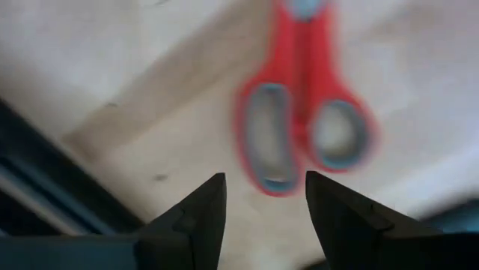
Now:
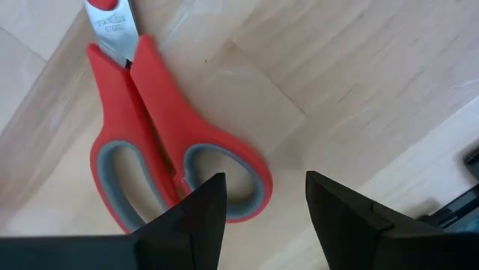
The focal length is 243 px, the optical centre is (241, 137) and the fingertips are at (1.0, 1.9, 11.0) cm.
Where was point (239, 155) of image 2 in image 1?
[361, 115]
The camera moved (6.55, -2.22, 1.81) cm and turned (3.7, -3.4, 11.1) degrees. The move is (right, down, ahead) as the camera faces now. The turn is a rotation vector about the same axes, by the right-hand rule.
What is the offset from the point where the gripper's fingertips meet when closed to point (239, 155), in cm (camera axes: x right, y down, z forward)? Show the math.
Same point in image 1: (361, 115)
Lens distortion: small
Without the rotation = (361, 115) rotated by (-3.7, 3.4, -11.1) degrees = (373, 106)
Shift in x = 373 - 239 = 134 px
Pixels from centre = 373 - 241 = 132 px
Depth = (focal length * move right - pixels from centre * move ahead) / shift = (243 * 6.55 - 132 * 1.81) / 134 = (1591.65 - 238.92) / 134 = 1352.73 / 134 = 10.1 cm
Right of the camera = (x - centre x) * depth / focal length = (239 - 241) * 10.1 / 243 = -0.1 cm
Down from the camera = (y - centre y) * depth / focal length = (155 - 137) * 10.1 / 243 = 0.7 cm
From the fingertips = (right, down, depth) - fingertips = (-0.1, 0.7, 10.1) - (1.0, 1.9, 11.0) = (-1.1, -1.2, -0.9) cm
Would the fingertips close on that exact spot? maybe
